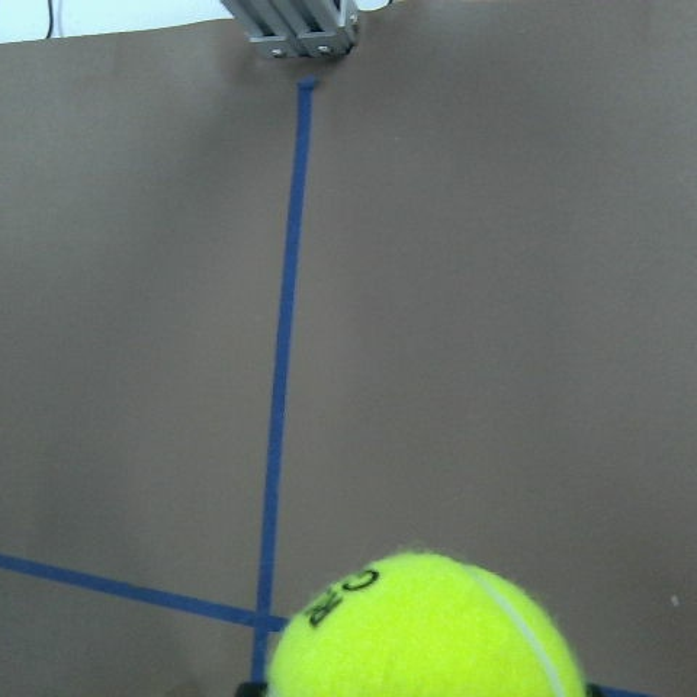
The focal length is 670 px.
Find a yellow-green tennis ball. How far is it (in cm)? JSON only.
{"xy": [416, 625], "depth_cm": 13.3}
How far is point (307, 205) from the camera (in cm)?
44.2
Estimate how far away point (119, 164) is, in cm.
49.1
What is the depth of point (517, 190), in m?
0.40
